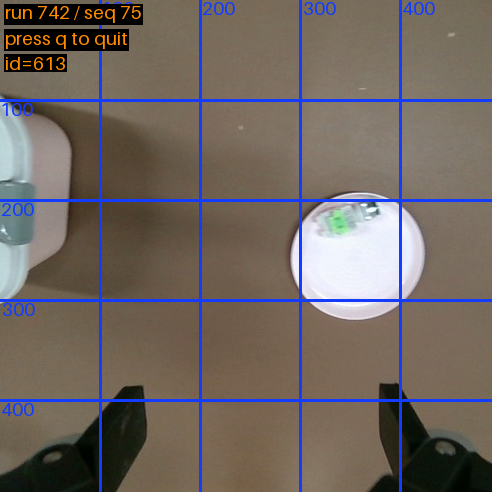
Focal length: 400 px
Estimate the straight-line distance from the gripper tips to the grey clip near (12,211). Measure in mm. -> The gap is 371 mm.
